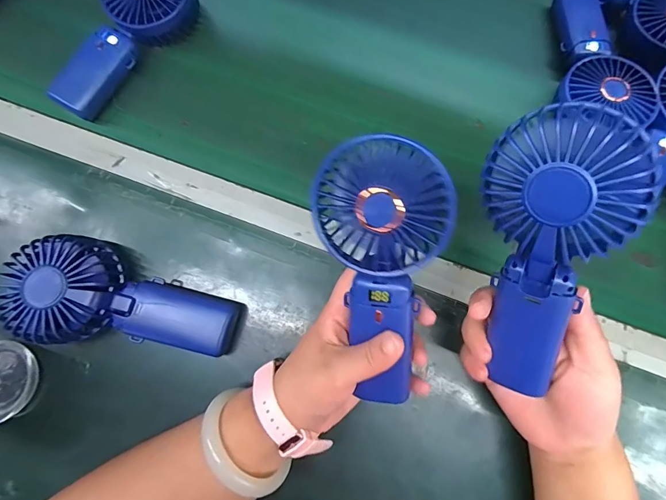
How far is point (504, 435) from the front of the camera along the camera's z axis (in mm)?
319

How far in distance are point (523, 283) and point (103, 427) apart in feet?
1.149

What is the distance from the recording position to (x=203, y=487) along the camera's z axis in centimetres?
27.0

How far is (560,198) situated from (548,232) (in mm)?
20

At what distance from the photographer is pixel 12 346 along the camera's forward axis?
0.337m

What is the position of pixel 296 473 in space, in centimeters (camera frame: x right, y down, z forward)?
(-2.8, 17.9, 33.0)

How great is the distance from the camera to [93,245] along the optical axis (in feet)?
1.070

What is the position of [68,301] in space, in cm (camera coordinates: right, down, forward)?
(-20.1, 3.8, 31.2)

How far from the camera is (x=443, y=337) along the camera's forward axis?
339 mm

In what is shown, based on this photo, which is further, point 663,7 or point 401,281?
point 663,7

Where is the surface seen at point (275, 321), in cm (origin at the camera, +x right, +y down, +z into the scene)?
(-4.8, 6.1, 34.5)

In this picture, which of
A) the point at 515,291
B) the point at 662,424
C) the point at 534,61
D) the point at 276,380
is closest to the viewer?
the point at 515,291

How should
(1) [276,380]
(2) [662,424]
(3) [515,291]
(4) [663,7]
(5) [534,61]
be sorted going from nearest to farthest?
(3) [515,291]
(1) [276,380]
(2) [662,424]
(4) [663,7]
(5) [534,61]

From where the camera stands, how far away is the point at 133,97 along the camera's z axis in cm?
41.4

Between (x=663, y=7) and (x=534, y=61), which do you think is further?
(x=534, y=61)

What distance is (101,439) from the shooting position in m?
0.343

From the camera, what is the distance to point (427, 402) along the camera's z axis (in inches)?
13.03

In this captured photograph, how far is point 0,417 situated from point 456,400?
1.181 ft

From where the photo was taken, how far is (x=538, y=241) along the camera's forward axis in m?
0.206

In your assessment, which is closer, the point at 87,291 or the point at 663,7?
the point at 87,291

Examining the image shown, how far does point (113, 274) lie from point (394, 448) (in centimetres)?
27.2

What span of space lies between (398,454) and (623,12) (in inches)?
19.32

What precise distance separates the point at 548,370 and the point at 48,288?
1.183 ft
